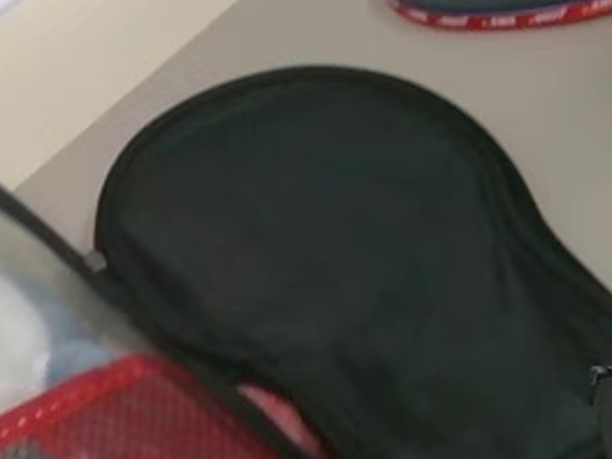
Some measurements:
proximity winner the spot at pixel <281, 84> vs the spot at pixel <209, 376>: The spot at pixel <209, 376>.
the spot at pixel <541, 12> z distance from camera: 0.463 m.
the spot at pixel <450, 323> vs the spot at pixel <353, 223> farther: The spot at pixel <353, 223>.
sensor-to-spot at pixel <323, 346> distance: 0.319 m.
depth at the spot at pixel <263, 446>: 0.280 m.
